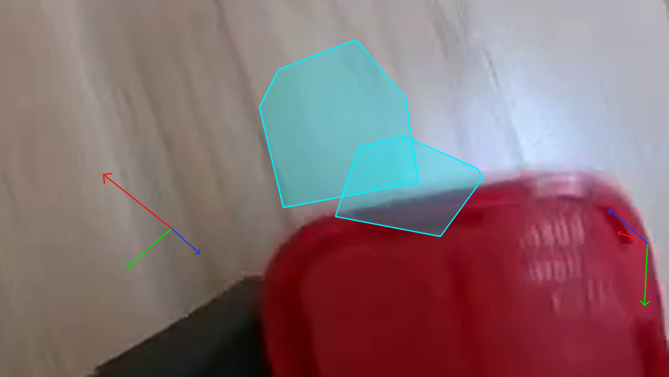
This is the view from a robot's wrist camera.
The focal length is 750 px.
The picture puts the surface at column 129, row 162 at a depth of 0.180 m.
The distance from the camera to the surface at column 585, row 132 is 0.173 m.
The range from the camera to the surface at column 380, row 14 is 0.179 m.
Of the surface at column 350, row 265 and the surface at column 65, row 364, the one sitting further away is the surface at column 65, row 364.
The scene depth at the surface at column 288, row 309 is 0.090 m.
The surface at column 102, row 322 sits 0.177 m from the camera.
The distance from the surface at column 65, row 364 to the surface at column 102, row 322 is 0.012 m.
